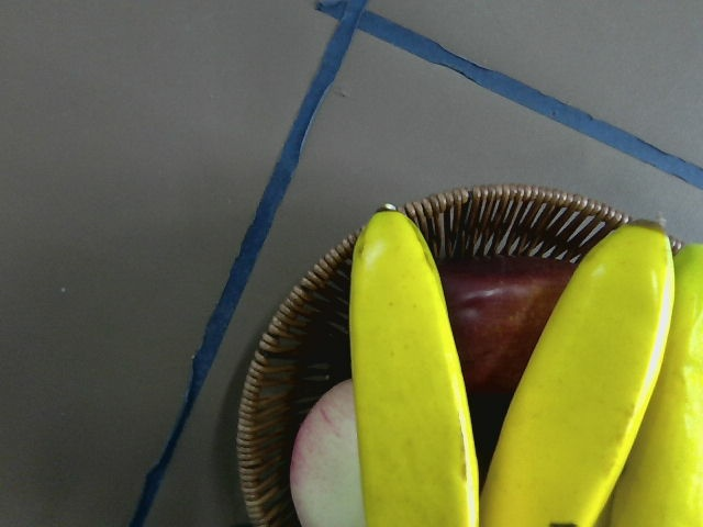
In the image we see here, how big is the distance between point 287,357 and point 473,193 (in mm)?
110

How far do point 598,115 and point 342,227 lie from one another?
14.5 cm

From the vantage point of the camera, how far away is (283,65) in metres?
0.25

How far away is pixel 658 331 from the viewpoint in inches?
6.64

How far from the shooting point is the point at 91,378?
0.853 ft

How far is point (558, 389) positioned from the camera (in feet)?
0.57

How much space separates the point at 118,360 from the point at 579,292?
0.720ft

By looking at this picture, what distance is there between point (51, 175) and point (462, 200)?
199mm

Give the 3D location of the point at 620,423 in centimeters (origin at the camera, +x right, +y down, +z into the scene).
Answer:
(8.7, 5.3, 16.6)

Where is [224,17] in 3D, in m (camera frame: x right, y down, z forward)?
(-0.062, -0.119, 0.247)

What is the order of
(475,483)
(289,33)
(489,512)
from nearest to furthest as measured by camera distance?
1. (475,483)
2. (489,512)
3. (289,33)

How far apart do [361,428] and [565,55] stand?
0.697 feet

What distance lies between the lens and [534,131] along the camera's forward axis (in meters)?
0.26

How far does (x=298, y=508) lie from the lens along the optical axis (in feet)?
0.69

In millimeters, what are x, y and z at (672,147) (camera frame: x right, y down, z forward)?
(168, -60, 266)

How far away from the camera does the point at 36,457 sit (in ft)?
0.86

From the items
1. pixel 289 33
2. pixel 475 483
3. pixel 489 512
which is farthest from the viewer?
pixel 289 33

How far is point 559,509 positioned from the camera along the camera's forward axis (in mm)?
167

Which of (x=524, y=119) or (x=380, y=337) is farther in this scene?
(x=524, y=119)

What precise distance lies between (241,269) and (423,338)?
0.413 ft

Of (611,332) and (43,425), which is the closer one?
(611,332)

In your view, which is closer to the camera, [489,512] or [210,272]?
[489,512]

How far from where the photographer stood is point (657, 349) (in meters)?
0.17
